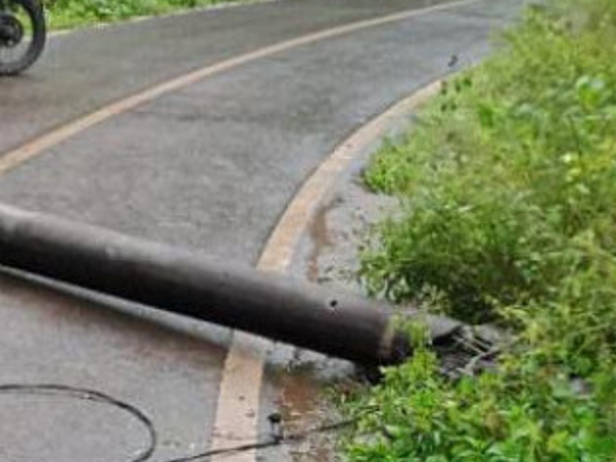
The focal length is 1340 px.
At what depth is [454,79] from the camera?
12747 millimetres

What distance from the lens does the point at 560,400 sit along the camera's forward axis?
17.2 ft

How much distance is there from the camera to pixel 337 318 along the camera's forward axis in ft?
19.9

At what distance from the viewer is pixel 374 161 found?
389 inches

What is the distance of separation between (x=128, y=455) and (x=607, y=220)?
2.59 m

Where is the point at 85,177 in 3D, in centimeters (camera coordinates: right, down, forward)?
(-148, -36, 883)

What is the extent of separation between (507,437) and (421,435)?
1.12 ft

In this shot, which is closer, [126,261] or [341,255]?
[126,261]

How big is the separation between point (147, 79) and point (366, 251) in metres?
6.06

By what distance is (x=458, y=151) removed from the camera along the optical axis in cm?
882

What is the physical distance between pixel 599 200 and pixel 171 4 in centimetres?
1259

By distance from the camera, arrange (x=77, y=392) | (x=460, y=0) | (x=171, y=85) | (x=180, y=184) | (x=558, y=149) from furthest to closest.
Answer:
(x=460, y=0) → (x=171, y=85) → (x=180, y=184) → (x=558, y=149) → (x=77, y=392)

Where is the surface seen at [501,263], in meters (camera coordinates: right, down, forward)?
(0.90, 0.15, 6.38)

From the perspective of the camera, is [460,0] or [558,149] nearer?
[558,149]

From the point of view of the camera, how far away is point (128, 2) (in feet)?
56.8

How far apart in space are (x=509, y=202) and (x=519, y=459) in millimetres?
1907

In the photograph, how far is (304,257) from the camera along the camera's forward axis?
7.71 metres

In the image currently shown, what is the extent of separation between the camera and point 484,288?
21.0 ft

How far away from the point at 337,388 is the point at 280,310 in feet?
1.48

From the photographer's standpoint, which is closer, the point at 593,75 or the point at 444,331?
the point at 444,331

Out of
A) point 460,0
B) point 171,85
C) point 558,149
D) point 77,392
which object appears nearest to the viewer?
point 77,392

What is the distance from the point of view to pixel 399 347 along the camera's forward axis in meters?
5.94

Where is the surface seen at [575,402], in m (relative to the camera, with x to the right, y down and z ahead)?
(1.01, 0.65, 5.24)
